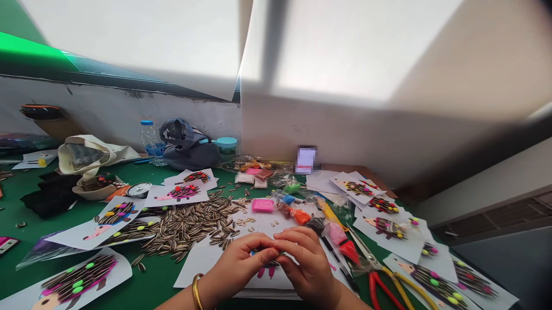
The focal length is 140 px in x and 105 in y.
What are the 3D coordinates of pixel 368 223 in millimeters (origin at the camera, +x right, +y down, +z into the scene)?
(295, 265, 412)

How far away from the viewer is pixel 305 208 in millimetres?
449

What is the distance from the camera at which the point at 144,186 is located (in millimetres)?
415

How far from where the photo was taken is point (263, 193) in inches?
19.23

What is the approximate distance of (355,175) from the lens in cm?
56.9

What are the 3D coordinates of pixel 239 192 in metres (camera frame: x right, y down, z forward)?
(-0.108, 0.164, 0.478)

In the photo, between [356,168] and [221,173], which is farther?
[356,168]

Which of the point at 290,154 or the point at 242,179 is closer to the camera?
the point at 242,179

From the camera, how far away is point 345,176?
553 millimetres

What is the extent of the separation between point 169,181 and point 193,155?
0.142 m

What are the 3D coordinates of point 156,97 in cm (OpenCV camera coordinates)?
(-38.0, -26.5, 45.9)

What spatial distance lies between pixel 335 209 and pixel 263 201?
0.755ft

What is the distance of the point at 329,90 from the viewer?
41.3 centimetres

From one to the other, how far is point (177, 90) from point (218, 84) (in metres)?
0.142

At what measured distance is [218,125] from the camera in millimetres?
532

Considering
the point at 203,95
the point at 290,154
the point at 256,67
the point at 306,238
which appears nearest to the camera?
the point at 306,238

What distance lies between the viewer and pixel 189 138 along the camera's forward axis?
0.459 metres

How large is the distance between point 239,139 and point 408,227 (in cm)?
64.3

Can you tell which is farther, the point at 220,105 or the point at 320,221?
the point at 220,105

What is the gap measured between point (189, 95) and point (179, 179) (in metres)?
0.370

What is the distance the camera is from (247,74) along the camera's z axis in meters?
0.394

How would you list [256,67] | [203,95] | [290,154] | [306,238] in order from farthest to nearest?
[290,154] > [203,95] > [256,67] > [306,238]

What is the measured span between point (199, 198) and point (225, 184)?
10.1 cm
